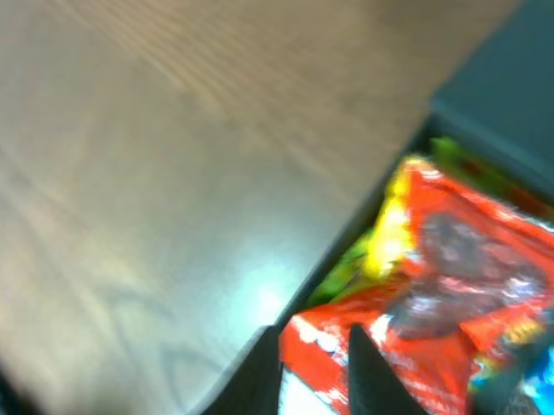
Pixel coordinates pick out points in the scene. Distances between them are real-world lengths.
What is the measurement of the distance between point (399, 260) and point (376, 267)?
0.019 metres

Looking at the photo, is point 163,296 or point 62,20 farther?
point 62,20

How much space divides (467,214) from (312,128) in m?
0.165

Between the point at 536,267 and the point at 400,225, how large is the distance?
3.06 inches

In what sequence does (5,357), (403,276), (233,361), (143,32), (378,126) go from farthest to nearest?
(5,357)
(143,32)
(233,361)
(378,126)
(403,276)

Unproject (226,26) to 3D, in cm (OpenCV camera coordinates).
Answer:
(-4.8, -17.5, 38.5)

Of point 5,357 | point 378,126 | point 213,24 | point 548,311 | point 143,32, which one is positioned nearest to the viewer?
point 548,311

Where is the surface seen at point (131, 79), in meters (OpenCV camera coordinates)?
(-0.154, -0.137, 0.433)

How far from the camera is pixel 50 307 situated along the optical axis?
461 mm

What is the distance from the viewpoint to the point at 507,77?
218 millimetres

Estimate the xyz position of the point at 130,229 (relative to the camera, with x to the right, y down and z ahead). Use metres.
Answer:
(-0.150, 0.023, 0.418)

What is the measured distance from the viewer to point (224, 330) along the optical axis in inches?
14.21

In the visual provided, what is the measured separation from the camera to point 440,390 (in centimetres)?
20.5

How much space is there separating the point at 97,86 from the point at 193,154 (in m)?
0.159

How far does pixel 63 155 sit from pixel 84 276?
141mm

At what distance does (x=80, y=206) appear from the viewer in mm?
452

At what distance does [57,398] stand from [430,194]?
45.2 cm

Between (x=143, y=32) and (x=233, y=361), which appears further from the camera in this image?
(x=143, y=32)

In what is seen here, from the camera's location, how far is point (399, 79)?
30.9 cm

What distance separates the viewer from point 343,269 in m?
0.270

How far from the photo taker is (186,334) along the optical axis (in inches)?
14.90

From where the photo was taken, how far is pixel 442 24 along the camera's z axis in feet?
0.975

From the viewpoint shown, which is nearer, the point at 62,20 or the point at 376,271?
the point at 376,271
